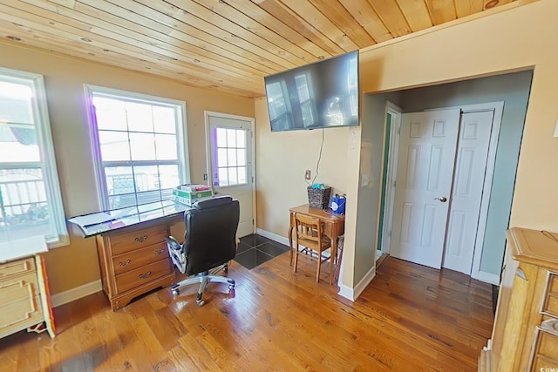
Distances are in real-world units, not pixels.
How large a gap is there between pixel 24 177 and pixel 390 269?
12.5 feet

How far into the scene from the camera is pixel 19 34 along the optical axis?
1612 millimetres

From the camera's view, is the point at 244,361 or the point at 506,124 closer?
the point at 244,361

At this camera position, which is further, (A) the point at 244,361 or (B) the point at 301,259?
(B) the point at 301,259

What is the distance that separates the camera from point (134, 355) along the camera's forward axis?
1.61m

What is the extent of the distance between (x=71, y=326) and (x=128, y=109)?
208 centimetres

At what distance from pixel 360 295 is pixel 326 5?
243 cm

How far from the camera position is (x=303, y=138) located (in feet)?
10.2

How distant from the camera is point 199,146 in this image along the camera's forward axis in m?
3.04

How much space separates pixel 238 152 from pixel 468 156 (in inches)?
117

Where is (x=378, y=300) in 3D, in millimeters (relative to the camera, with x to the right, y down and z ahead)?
(983, 1125, 2219)

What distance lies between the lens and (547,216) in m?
1.24

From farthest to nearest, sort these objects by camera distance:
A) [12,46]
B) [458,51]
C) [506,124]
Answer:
[506,124] > [12,46] > [458,51]

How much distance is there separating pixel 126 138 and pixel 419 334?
332cm

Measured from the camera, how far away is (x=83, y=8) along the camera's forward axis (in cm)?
130

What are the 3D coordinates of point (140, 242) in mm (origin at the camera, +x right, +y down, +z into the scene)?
(-1323, 543, 2156)

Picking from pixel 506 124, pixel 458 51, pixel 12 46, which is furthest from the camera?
pixel 506 124

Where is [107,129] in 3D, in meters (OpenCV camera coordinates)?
(-1.76, -0.58, 2.31)

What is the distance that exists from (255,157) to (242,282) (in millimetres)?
1996

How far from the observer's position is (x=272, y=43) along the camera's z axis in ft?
5.76

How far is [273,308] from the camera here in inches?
82.9

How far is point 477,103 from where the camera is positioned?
240 centimetres

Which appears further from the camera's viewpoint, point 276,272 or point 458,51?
point 276,272
